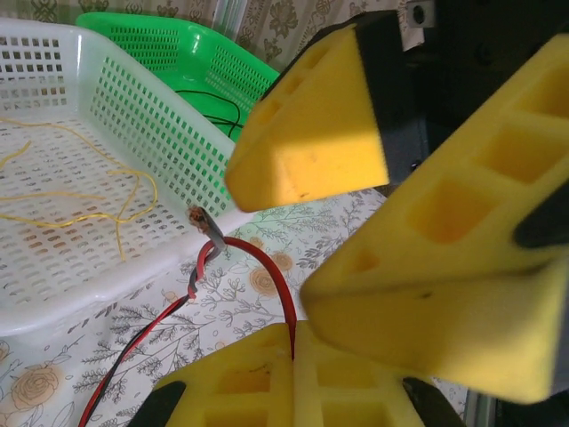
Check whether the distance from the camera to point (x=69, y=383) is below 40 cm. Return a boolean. True
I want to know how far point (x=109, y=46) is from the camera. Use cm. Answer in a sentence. The camera is 42.2 cm from point (x=109, y=46).
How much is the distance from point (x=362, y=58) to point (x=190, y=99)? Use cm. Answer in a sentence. They're about 56.2 cm apart.
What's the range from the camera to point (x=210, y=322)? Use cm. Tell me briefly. Close to 33.2 cm.
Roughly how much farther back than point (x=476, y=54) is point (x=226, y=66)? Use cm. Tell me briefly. Something like 54.0 cm.
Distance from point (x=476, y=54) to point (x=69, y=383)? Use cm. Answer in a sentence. It's about 31.5 cm.
